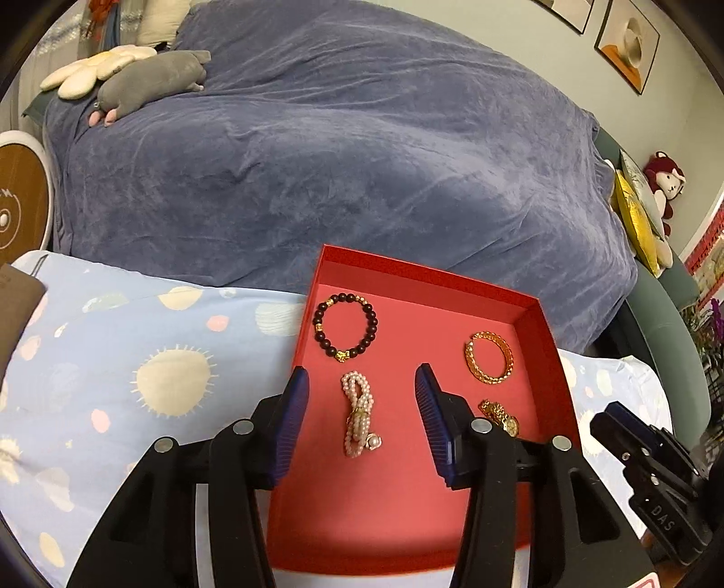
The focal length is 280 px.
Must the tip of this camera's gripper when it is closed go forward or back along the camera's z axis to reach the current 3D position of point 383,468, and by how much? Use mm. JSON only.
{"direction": "forward", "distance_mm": 47}

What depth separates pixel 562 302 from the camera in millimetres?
744

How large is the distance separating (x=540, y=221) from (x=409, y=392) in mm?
680

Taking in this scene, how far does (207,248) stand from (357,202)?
0.405m

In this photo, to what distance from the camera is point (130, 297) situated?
19.6 cm

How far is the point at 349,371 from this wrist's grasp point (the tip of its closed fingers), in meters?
0.094

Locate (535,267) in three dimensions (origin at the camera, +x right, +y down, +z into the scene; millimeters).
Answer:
(488, -104, 684)

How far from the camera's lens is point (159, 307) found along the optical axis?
20.0 centimetres

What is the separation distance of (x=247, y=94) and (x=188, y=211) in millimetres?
462

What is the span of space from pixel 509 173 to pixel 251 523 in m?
0.955

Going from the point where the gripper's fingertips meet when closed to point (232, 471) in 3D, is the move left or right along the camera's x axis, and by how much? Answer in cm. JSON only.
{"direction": "left", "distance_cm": 3.3}

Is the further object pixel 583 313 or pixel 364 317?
pixel 583 313

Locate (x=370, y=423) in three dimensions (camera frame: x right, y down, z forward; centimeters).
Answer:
(0.5, 8.9, 19.8)

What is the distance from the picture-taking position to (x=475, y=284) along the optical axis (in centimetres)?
26.3

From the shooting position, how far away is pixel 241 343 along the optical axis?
21.1cm

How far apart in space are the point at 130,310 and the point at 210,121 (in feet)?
1.840

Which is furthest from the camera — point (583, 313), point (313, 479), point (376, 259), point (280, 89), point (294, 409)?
point (583, 313)

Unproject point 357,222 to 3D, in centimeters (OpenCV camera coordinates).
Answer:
(-1.4, -18.4, 61.4)

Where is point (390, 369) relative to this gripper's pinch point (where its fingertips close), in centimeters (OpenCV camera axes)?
(2.3, 2.0, 10.3)

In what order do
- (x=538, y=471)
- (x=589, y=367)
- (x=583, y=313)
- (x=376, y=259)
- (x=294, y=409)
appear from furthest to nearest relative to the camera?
(x=583, y=313)
(x=589, y=367)
(x=376, y=259)
(x=294, y=409)
(x=538, y=471)

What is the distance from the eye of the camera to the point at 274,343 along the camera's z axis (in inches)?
8.65

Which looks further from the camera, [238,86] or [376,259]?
[238,86]

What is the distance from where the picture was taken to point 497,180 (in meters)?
0.652

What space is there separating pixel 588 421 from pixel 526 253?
53.2 centimetres

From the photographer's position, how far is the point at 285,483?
154mm

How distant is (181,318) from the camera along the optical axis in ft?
0.666

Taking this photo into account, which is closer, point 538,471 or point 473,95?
point 538,471
